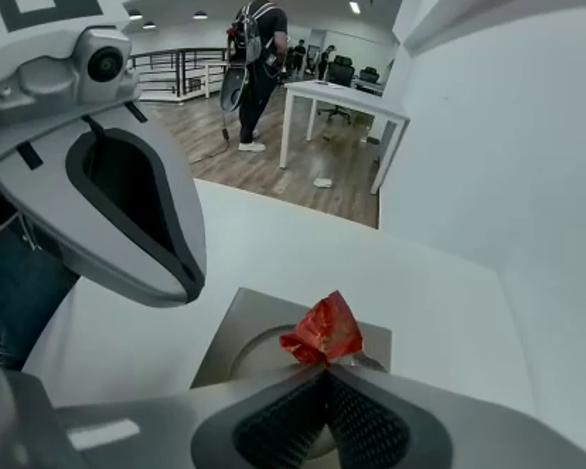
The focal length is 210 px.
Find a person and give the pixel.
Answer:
(256,44)

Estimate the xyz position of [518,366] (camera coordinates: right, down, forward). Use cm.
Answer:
(29.8, 17.4, 15.7)

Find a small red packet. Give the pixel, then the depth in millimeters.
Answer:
[327, 330], 115 millimeters

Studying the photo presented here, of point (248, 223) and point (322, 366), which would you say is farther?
point (248, 223)

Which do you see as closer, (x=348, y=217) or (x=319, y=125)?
(x=348, y=217)

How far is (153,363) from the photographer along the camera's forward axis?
6.56 inches

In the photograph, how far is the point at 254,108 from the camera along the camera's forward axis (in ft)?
7.323

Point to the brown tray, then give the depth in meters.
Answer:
(218, 333), 0.128 meters

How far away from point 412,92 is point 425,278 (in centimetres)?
214.5

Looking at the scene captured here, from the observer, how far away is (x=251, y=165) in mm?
2147

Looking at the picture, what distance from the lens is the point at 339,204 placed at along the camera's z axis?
179.0 centimetres

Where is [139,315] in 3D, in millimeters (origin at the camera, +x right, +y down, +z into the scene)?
(-165, 80, 199)

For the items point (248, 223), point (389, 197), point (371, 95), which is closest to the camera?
point (248, 223)

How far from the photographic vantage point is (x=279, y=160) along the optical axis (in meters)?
2.263

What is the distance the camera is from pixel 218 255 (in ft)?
0.869

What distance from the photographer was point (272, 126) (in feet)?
9.896

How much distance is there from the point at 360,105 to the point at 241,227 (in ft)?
5.649

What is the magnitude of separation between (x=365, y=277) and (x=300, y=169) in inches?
80.37

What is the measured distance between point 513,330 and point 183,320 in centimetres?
44.2

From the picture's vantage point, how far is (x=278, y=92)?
16.000ft
